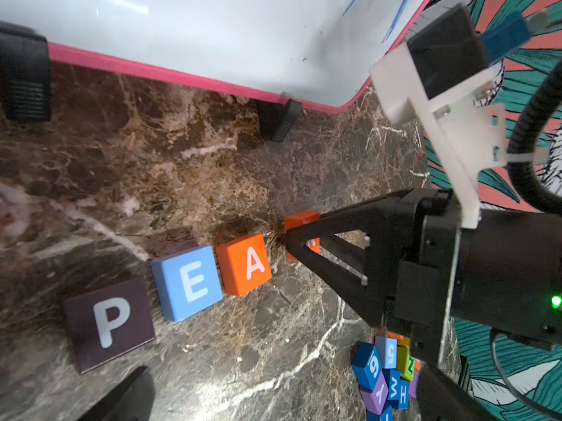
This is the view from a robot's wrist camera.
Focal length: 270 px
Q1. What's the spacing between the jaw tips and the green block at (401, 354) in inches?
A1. 11.5

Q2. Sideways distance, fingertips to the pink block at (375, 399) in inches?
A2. right by 3.6

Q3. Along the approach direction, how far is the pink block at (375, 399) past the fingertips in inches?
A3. 4.2

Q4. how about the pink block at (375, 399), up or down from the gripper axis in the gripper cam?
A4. down

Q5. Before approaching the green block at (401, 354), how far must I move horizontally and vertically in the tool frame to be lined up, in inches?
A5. right by 5.7, down by 7.6

